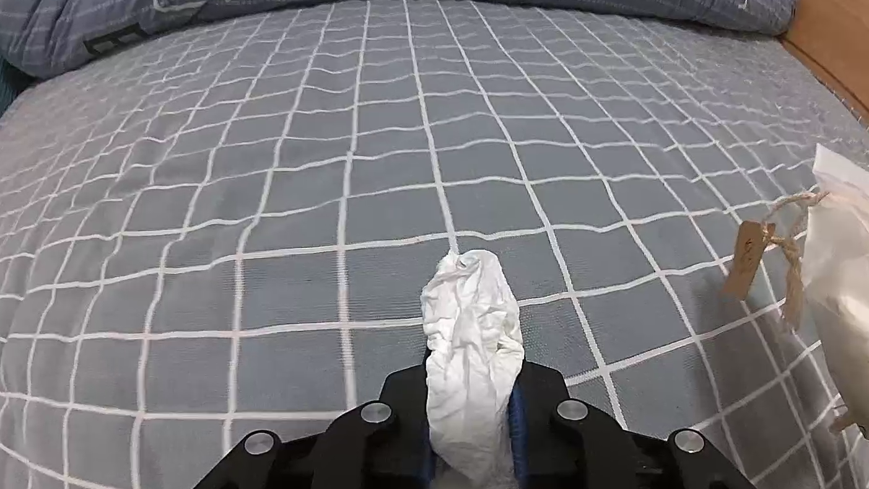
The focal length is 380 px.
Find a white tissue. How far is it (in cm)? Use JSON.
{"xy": [469, 303], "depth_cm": 10.7}
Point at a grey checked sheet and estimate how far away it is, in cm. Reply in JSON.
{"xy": [218, 217], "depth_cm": 17.3}
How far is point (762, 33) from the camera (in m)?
0.65
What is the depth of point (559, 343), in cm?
14.7
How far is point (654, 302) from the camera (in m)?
0.16
